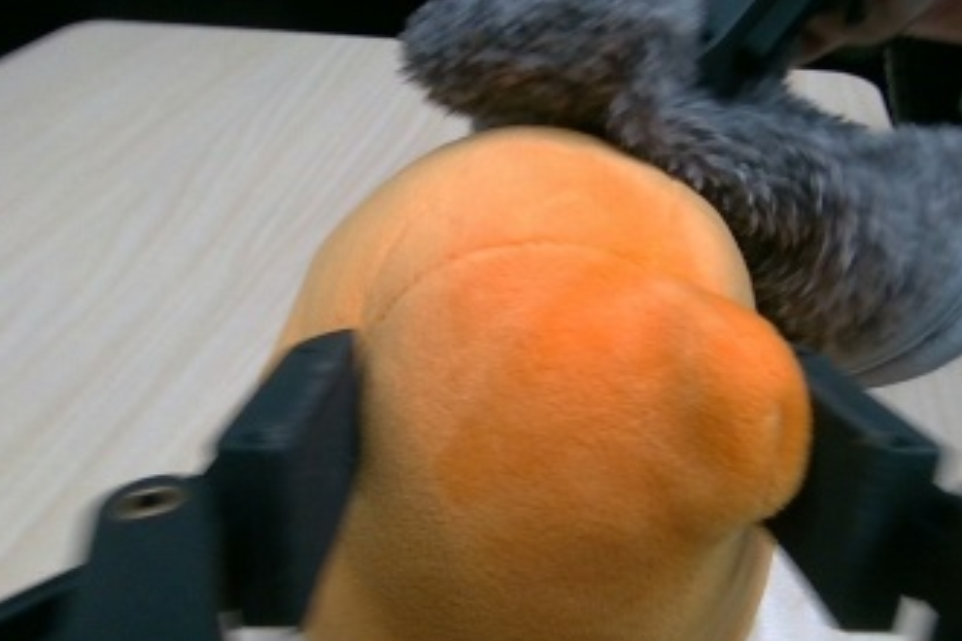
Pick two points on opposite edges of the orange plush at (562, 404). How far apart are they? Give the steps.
Physical size ≈ 5.6 cm
Opposite edges: (362, 404), (806, 404)
Size in the image = 806 - 362 = 444 px
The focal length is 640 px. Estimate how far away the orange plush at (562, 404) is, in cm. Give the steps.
Depth = focal length × physical size / size in the image = 640 × 5.6 / 444 = 8.1 cm
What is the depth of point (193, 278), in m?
0.275
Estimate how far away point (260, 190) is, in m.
0.323
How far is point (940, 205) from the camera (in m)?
0.114
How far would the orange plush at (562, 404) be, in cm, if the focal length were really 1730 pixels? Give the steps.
Depth = focal length × physical size / size in the image = 1730 × 5.6 / 444 = 21.8 cm
